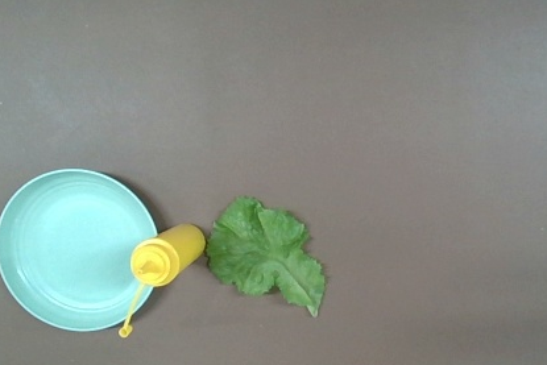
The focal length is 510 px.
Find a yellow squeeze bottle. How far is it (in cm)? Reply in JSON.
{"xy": [162, 256], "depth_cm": 48.3}
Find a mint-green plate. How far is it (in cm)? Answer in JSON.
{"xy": [71, 225], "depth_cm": 62.4}
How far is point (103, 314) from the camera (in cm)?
63.2
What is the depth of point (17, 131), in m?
0.615
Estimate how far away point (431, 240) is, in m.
0.631
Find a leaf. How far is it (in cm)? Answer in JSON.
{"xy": [253, 249], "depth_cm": 62.6}
